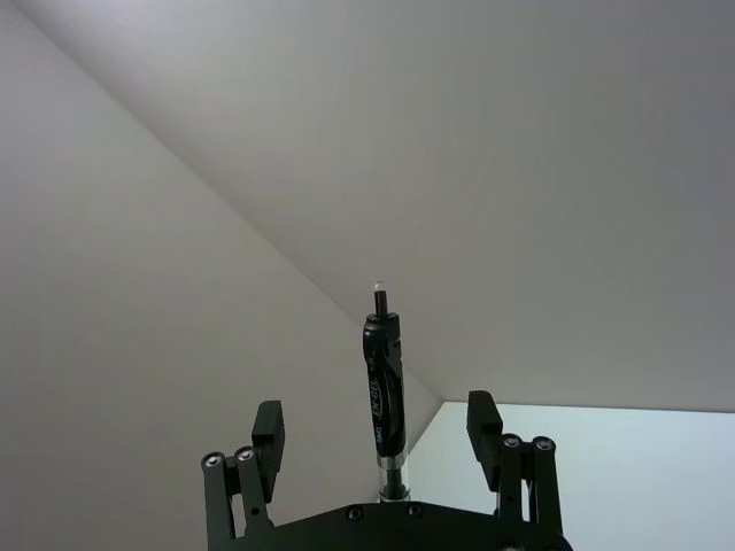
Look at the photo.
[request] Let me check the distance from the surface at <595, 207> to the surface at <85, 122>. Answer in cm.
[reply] 93.1
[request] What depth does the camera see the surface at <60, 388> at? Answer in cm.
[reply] 77.2
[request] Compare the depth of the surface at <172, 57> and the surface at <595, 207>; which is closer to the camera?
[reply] surface at <595, 207>
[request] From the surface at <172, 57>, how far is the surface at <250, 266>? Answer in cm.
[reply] 44.4
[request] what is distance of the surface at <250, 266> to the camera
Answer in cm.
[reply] 95.4
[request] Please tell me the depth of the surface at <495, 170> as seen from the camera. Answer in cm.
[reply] 38.4
